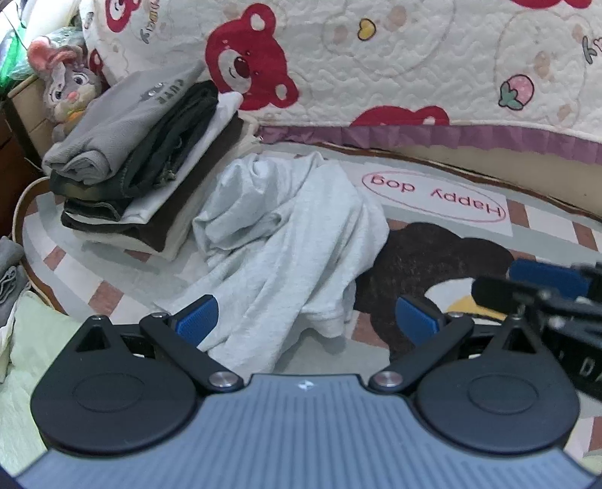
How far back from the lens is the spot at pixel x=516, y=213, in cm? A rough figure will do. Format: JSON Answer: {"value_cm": 41}
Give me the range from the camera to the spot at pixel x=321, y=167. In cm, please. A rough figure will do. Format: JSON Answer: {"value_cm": 41}
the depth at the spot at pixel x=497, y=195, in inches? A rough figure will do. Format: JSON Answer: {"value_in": 18}
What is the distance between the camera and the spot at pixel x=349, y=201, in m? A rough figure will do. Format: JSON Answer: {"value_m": 0.36}
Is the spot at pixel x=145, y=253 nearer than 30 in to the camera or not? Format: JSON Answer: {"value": true}
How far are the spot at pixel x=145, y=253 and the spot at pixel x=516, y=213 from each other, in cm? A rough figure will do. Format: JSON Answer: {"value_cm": 67}
